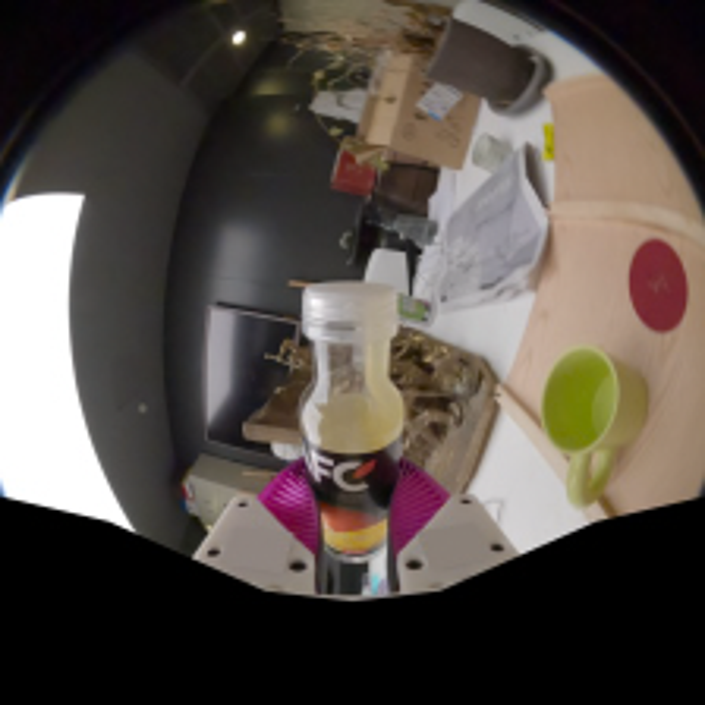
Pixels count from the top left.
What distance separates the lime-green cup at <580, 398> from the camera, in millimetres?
Looks like 173 mm.

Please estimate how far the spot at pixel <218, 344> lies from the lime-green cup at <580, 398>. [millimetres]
Estimated: 2630 mm.

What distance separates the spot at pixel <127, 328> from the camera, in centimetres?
Around 172.1 cm.

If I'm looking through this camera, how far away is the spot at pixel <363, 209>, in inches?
Roughly 70.8 in.

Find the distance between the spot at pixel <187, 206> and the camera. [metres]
Roughly 2.016 m from the viewpoint.

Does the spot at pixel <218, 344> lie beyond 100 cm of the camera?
yes

